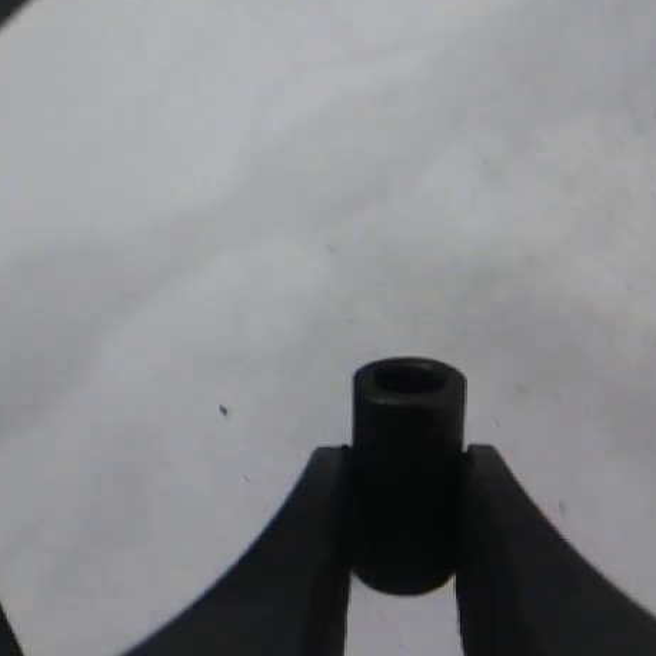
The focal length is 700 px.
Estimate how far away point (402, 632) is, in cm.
21.4
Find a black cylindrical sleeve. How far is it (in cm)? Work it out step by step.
Pixel: (408, 423)
Opposite edges: (401, 595), (411, 358)
Size in the image = sqrt((411 - 401)^2 + (595 - 358)^2) = 237 px
Real size ≈ 3.7 cm
Depth = focal length * real size / size in the image = 700 * 3.7 / 237 = 10.9 cm
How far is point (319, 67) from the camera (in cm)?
33.1
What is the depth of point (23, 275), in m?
0.336
